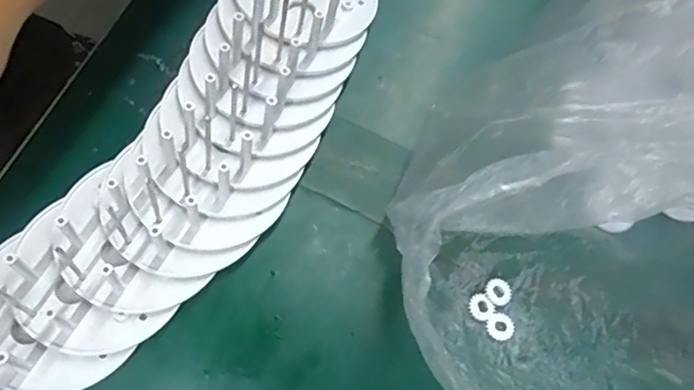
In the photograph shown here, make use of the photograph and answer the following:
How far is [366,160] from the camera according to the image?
228 mm

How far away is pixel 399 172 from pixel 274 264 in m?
0.064

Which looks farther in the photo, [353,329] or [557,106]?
[353,329]

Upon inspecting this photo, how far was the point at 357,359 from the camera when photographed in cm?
20.7

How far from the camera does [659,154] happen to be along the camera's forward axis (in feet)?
0.588

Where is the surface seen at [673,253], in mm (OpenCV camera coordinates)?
(134, 24, 221)

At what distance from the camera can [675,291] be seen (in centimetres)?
21.6

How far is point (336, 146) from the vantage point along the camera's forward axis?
229 mm

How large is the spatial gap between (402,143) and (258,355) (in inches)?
4.09

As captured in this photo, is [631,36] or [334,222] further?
[334,222]

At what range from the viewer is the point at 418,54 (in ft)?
0.792

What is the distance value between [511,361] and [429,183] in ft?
0.255

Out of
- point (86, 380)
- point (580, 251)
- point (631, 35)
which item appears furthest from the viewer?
point (580, 251)

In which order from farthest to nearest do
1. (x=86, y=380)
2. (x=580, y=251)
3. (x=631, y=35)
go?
(x=580, y=251), (x=86, y=380), (x=631, y=35)

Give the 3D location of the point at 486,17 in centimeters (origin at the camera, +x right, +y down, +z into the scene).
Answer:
(6.5, -8.2, 24.9)

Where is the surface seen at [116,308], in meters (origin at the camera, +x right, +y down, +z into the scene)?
(-0.083, 0.041, 0.193)

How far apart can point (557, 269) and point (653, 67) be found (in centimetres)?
8.6

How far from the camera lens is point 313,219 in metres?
0.219

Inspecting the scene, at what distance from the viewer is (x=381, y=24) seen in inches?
9.53

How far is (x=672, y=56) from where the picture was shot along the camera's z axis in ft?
0.543

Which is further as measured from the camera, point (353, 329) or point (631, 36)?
point (353, 329)

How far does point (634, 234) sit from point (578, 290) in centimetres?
3.4

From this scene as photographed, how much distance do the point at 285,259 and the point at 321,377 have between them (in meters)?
0.047
